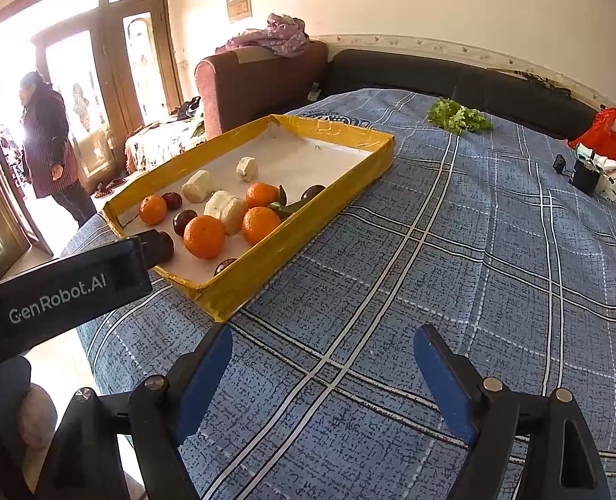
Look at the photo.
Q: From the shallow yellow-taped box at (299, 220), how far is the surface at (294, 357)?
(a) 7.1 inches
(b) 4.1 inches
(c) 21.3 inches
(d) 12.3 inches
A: (b) 4.1 inches
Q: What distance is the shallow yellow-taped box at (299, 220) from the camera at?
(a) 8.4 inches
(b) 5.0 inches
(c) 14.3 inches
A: (a) 8.4 inches
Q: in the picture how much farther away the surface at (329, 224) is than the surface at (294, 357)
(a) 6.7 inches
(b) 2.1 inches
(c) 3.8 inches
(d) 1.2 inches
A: (c) 3.8 inches
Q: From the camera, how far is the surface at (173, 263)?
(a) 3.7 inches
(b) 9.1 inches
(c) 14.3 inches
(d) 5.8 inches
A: (b) 9.1 inches
